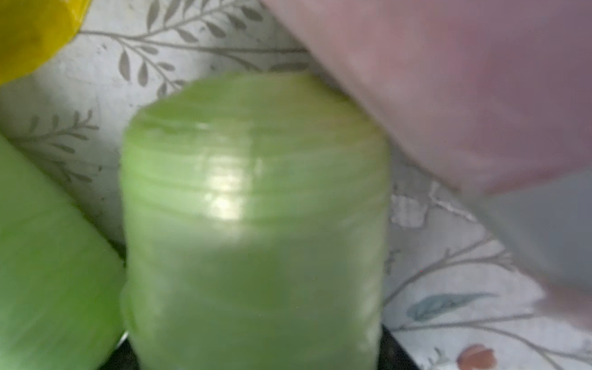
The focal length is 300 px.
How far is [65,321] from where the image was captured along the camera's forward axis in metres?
0.063

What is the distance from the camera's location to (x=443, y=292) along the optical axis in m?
0.099

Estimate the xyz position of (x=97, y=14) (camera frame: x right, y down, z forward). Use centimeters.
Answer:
(-5.2, -4.1, 7.0)

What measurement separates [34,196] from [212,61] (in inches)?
2.07

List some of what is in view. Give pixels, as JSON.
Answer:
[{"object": "light green roll", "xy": [255, 236]}]

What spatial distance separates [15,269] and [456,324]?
0.117 m

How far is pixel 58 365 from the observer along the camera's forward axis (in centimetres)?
6.0

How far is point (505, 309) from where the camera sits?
0.101 m

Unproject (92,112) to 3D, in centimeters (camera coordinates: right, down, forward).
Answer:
(-5.8, -1.9, 7.9)

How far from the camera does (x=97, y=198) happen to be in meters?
0.088

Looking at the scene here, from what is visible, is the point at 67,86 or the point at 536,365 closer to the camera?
the point at 67,86

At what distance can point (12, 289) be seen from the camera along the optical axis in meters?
0.057

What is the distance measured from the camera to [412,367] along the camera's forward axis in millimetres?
77

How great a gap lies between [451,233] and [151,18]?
0.098m

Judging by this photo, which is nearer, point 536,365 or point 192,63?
point 192,63

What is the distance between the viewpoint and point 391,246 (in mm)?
94

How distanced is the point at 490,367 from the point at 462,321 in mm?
19
